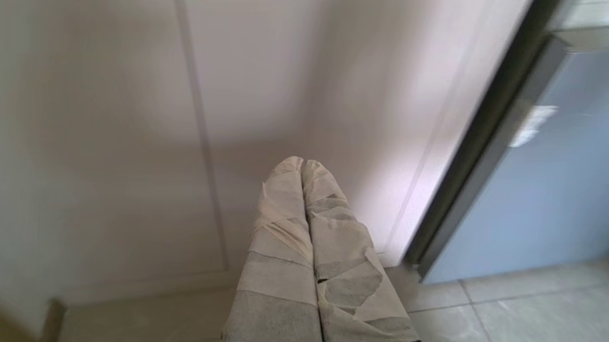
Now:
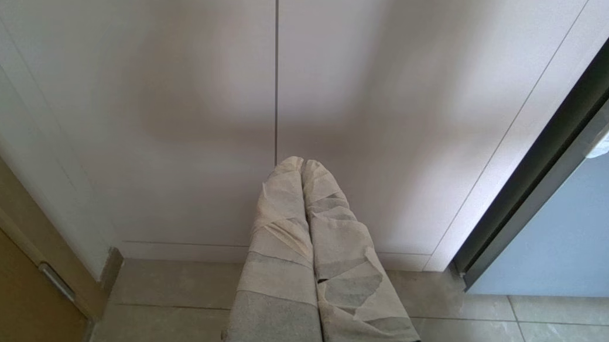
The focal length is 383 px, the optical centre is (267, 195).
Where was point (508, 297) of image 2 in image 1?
[460, 281]
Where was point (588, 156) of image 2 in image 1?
[512, 145]
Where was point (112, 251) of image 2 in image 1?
[52, 302]
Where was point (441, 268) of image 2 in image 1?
[395, 263]
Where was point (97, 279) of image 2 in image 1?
[37, 336]
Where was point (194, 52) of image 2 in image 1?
[103, 87]
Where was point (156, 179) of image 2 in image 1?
[87, 222]
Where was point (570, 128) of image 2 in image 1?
[493, 119]
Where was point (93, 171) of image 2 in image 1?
[13, 223]
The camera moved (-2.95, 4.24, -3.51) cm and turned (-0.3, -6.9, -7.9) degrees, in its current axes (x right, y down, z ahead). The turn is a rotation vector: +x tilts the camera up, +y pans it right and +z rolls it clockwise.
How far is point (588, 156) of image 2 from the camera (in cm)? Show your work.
In image 1: (512, 145)
Lens distortion: small
Corrected for the turn = (512, 145) rotated by (0.3, 6.9, 7.9) degrees = (588, 179)
Parallax in y = 179 - 156 = 23 px
Pixels from centre = 179 - 195 = -16 px
Depth = (focal length * move down - pixels from centre * move ahead) / parallax = (383 * 4.24 - (-16) * (-3.51)) / 23 = (1623.92 - 56.16) / 23 = 1567.76 / 23 = 68.2 cm
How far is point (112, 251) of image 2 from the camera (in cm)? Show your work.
In image 1: (52, 302)
Lens distortion: small
Corrected for the turn = (52, 302) rotated by (0.3, 6.9, 7.9) degrees = (98, 268)
Parallax in y = 268 - 251 = 17 px
Pixels from centre = 268 - 195 = 73 px
Depth = (focal length * move down - pixels from centre * move ahead) / parallax = (383 * 4.24 - 73 * (-3.51)) / 17 = (1623.92 - (-256.23)) / 17 = 1880.15 / 17 = 110.6 cm
